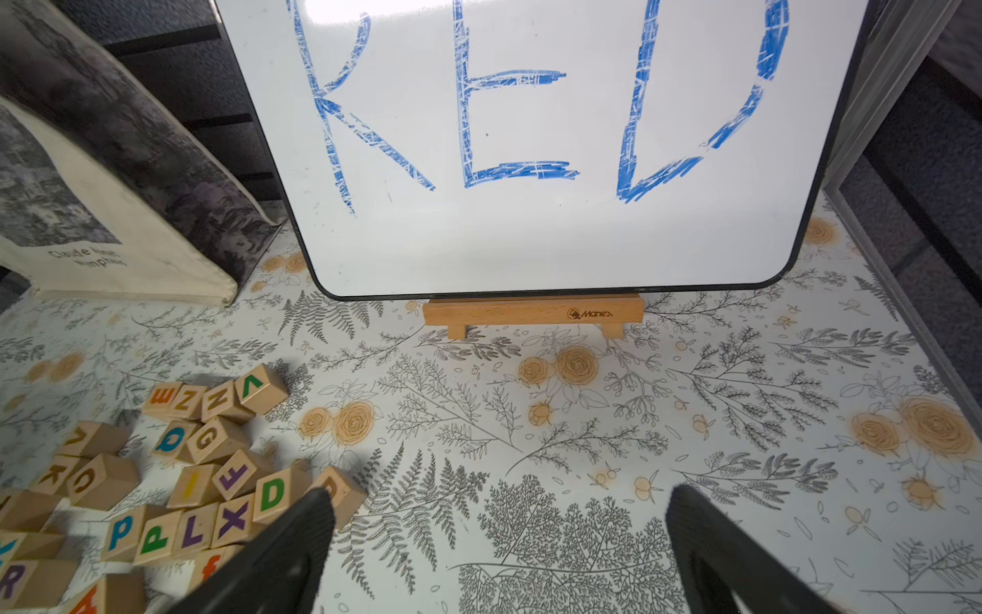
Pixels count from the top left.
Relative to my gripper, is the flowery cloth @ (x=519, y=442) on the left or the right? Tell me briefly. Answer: Right, I think.
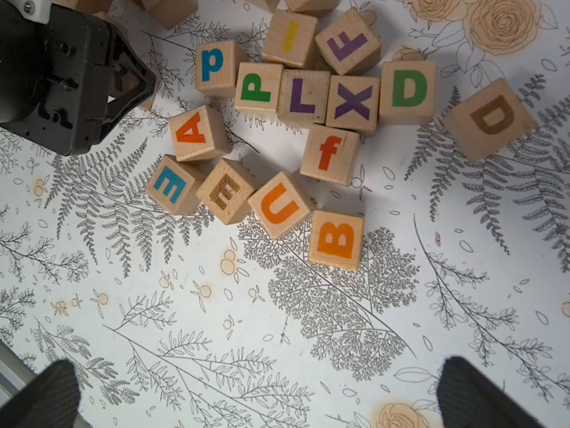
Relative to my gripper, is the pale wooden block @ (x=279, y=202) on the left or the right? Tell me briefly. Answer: Right, I think.
